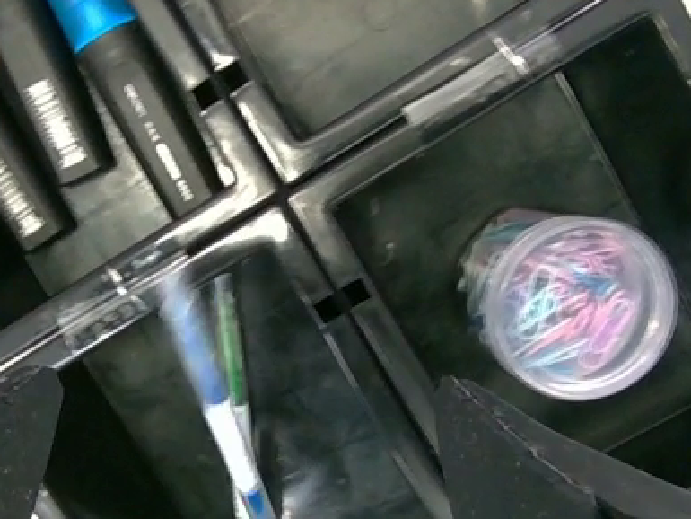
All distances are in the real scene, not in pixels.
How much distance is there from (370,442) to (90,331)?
0.434 ft

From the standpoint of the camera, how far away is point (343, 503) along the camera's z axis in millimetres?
291

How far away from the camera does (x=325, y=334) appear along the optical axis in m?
0.21

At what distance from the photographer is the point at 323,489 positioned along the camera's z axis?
11.41 inches

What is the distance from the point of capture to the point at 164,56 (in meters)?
0.20

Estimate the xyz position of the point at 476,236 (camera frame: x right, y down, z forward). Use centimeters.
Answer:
(4.8, -0.8, 27.2)

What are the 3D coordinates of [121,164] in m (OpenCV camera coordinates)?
(-0.089, -0.038, 0.276)

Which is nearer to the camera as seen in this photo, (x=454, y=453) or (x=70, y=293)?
(x=454, y=453)

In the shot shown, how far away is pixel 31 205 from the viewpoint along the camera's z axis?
0.26 meters

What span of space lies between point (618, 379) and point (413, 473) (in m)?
0.08

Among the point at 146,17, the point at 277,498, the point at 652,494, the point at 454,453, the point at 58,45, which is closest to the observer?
the point at 652,494

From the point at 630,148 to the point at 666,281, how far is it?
5.2 cm

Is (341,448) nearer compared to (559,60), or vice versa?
(559,60)

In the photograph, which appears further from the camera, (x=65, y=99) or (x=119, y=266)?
(x=65, y=99)

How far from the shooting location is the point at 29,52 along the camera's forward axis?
257 mm

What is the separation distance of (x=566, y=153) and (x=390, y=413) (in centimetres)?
13.1

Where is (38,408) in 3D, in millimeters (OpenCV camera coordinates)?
(-61, 30, 134)

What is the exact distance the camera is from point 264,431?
28.7cm

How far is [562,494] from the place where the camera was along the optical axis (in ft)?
0.28

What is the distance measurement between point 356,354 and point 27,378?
10.0cm

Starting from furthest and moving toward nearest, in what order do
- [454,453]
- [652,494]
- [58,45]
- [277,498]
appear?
[277,498] → [58,45] → [454,453] → [652,494]

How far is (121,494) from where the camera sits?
24.9 cm

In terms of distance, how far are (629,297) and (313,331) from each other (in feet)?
0.38
